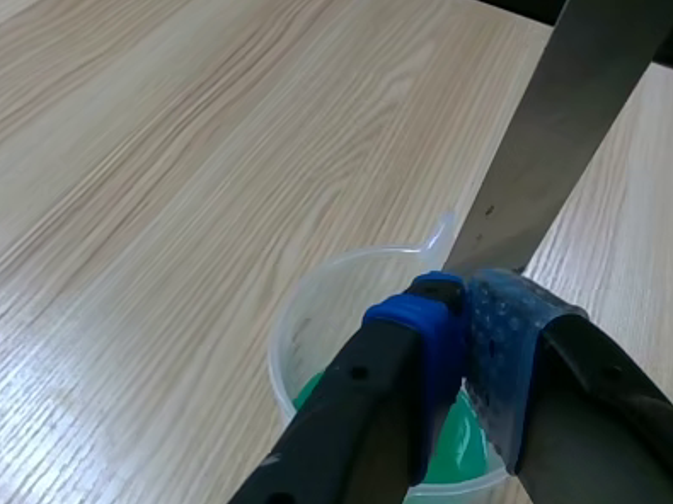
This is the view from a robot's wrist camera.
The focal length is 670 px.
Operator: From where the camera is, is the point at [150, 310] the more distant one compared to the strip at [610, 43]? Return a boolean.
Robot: true
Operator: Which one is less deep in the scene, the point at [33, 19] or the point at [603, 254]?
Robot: point at [603, 254]
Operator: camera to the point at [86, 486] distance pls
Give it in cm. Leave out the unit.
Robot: 26.2
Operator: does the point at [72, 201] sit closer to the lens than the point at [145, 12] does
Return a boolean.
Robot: true
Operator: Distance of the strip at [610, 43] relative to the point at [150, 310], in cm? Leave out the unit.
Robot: 24.6
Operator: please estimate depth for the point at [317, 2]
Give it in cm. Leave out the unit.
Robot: 51.5
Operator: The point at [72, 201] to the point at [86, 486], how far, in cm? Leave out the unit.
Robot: 15.5
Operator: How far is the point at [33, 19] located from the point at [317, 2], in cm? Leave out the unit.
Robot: 19.4
